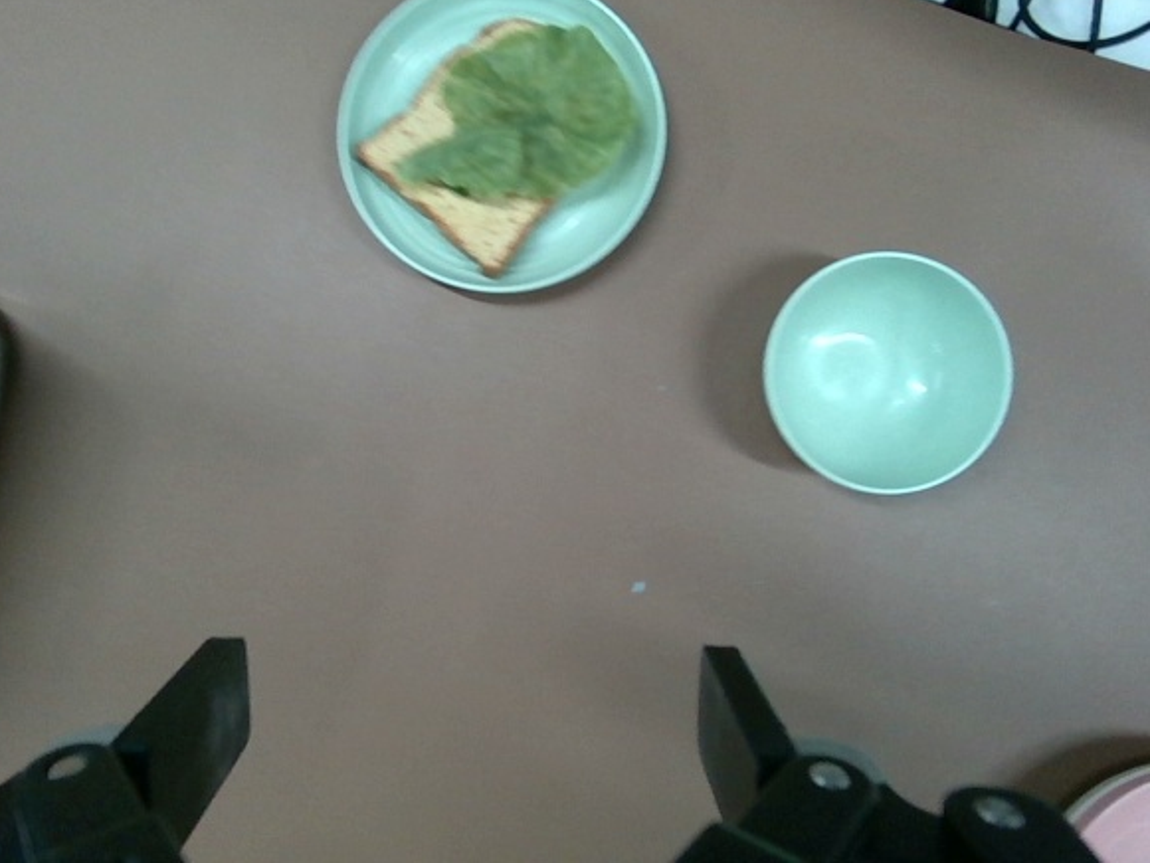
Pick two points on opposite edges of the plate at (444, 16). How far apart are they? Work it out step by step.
Actual span ≈ 20.2 cm
Edges: (337, 131), (666, 131)
Apparent span = 666 - 337 = 329 px
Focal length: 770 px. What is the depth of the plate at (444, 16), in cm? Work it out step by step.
Depth = focal length × actual span / apparent span = 770 × 20.2 / 329 = 47.3 cm
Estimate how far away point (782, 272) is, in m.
0.479
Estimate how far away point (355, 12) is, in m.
0.495
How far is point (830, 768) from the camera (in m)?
0.107
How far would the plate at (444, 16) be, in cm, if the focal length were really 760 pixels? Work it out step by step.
Depth = focal length × actual span / apparent span = 760 × 20.2 / 329 = 46.7 cm
